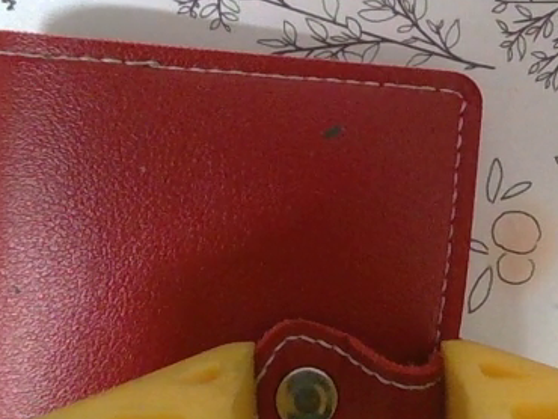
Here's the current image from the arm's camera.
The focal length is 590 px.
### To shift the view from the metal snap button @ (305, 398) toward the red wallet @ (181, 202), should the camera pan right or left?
left

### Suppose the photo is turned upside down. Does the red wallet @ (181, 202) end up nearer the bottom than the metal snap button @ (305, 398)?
yes

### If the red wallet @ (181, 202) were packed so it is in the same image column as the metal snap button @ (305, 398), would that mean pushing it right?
yes

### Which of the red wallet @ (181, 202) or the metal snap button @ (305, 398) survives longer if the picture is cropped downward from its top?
the metal snap button

